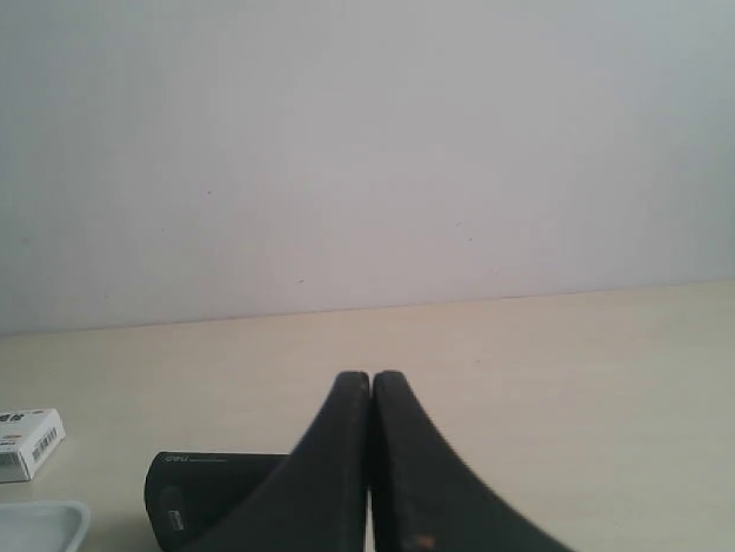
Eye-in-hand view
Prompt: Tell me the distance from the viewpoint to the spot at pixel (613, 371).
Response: approx. 0.543 m

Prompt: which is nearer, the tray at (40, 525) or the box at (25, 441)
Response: the tray

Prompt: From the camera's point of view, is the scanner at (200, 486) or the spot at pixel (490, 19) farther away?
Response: the spot at pixel (490, 19)

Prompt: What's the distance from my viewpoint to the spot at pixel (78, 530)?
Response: approx. 0.410 m

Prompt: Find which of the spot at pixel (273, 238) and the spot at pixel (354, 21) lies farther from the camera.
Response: the spot at pixel (273, 238)

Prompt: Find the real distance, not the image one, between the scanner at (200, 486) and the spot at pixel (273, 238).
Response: approx. 0.378 m

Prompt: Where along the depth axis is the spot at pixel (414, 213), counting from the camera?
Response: approx. 0.673 m

